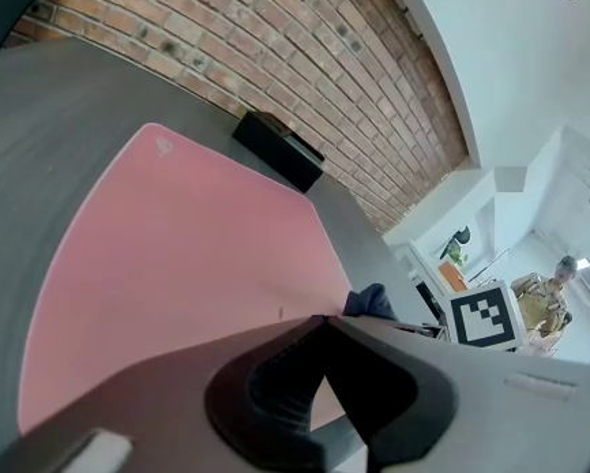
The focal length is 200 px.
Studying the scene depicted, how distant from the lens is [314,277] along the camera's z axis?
328mm

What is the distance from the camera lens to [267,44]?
467 mm

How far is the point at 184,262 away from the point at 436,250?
71.11 inches

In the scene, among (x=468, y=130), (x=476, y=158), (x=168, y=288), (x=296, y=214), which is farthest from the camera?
(x=476, y=158)

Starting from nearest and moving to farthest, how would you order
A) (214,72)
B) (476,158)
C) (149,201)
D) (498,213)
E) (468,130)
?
(149,201) → (214,72) → (468,130) → (476,158) → (498,213)

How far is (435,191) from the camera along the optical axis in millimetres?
1209

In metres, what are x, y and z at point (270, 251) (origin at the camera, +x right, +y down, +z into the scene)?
(-0.036, 0.022, 0.304)

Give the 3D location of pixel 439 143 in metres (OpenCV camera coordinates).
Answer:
(0.800, -0.518, 0.910)

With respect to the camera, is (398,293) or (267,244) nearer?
(267,244)

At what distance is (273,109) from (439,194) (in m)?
1.21

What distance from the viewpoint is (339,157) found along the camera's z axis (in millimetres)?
843

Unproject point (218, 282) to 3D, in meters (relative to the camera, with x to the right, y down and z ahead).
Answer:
(-0.082, 0.050, 0.216)

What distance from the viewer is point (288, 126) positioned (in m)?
0.69

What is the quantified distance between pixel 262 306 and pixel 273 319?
0.064 feet

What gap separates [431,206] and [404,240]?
0.31m

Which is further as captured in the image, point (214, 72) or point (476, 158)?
point (476, 158)

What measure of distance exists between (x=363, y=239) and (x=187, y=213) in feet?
1.66

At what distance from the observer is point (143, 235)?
190 mm

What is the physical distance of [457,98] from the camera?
62.2 cm

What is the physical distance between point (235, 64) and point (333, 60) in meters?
0.32

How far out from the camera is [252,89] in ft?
1.84

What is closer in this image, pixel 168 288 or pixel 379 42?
pixel 168 288

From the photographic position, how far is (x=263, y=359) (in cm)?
6.9
